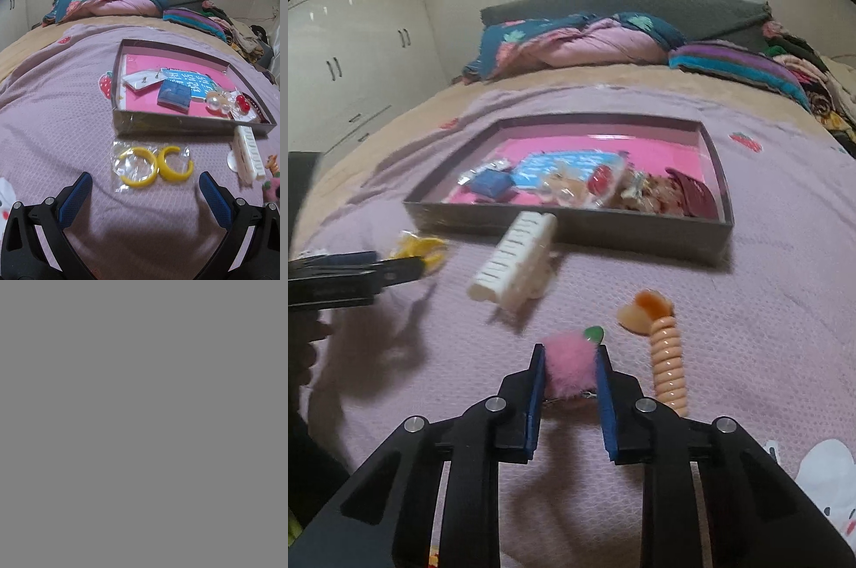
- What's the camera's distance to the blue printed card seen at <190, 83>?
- 21.3 centimeters.
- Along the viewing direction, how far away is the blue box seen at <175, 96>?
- 15.9 centimeters.
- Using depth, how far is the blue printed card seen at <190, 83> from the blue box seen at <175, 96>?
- 8.5 centimeters.
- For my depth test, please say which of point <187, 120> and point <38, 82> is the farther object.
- Point <38, 82>.
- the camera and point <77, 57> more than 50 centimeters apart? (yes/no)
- No.
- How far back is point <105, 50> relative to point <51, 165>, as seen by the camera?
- 12.3 centimeters.
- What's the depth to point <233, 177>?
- 13.1 centimeters.
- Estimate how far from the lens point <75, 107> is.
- 15.4 centimeters.
